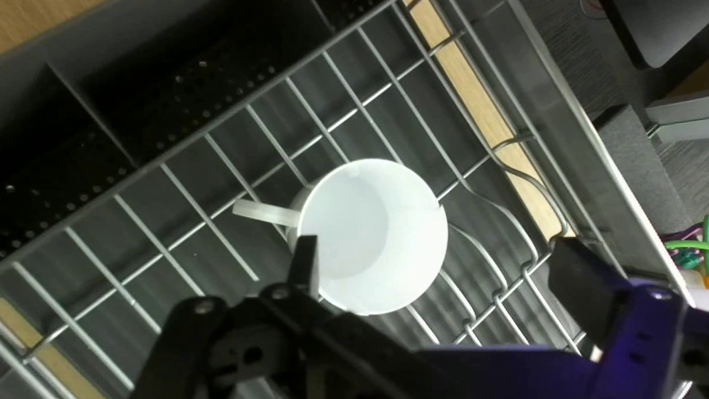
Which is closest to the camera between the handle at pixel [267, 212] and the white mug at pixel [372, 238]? The handle.
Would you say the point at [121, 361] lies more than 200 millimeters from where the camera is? Yes.
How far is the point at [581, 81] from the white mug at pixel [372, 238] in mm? About 1408 millimeters.
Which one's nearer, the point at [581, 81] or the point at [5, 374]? The point at [5, 374].
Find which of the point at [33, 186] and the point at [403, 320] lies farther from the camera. The point at [403, 320].
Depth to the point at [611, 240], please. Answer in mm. About 296 millimeters.
